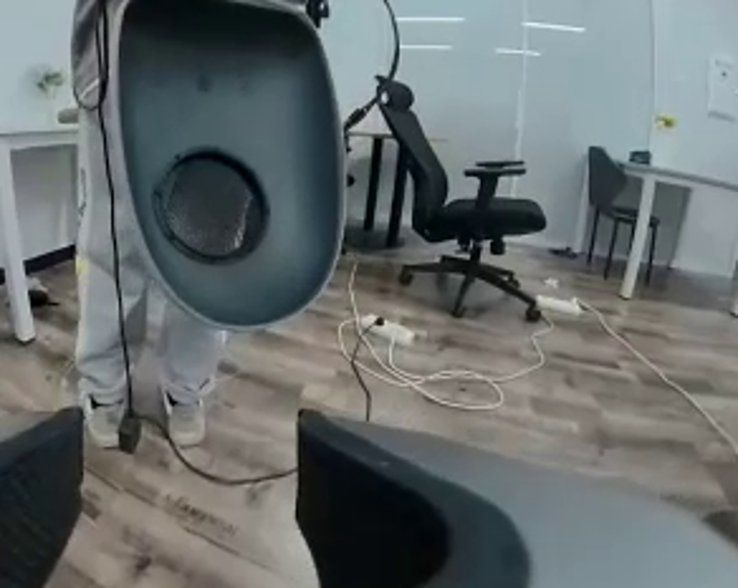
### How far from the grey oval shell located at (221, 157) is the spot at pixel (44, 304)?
I get 52.2 inches.

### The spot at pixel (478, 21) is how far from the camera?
It's about 104.2 inches away.

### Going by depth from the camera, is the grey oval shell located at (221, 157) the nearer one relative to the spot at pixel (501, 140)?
Yes

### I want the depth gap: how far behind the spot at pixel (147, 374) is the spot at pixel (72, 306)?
Close to 8.2 inches.

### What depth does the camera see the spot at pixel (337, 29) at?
Maybe 107.3 inches.

